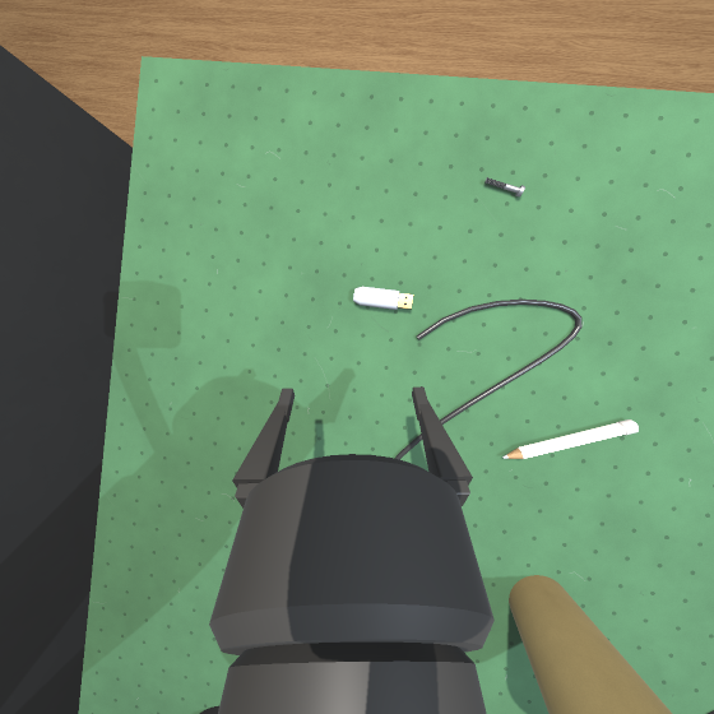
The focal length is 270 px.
Tell me the distance from the viewpoint to the bolt seen at 506,186.
A. 0.211 metres B. 0.111 metres C. 0.059 metres
A. 0.211 metres
Work out which of point 156,390 and the USB stick seen at 383,298 is closer to the camera.
A. the USB stick seen at 383,298 B. point 156,390
A. the USB stick seen at 383,298
Okay, point 545,40 versus the pencil seen at 574,440: which one's closer to the camera?
A. the pencil seen at 574,440 B. point 545,40
A. the pencil seen at 574,440
Please estimate how far the cup seen at 575,655 lies from the USB stick seen at 383,298.
A. 0.471 metres B. 0.152 metres C. 0.087 metres D. 0.268 metres
D. 0.268 metres
